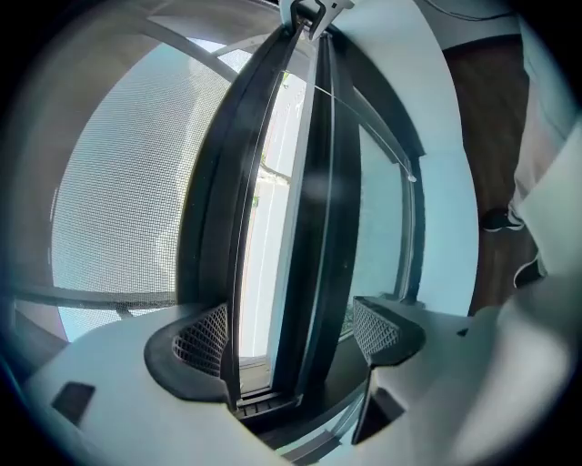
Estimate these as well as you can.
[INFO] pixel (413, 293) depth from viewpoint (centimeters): 57.9
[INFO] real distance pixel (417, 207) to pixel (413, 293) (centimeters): 49.2
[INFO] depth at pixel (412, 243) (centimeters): 63.8
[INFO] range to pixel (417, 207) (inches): 24.9
